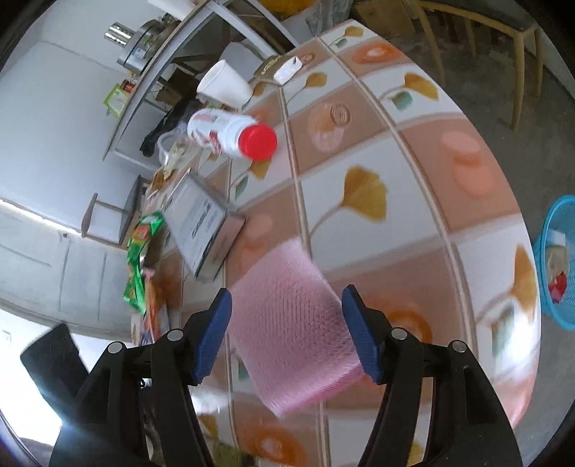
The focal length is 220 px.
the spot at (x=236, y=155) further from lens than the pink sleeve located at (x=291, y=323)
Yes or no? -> Yes.
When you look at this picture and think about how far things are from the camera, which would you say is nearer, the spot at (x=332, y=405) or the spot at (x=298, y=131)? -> The spot at (x=332, y=405).
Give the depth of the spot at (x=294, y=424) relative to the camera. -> 12.4 centimeters.
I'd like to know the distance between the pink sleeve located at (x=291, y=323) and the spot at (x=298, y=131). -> 19.1 centimeters.
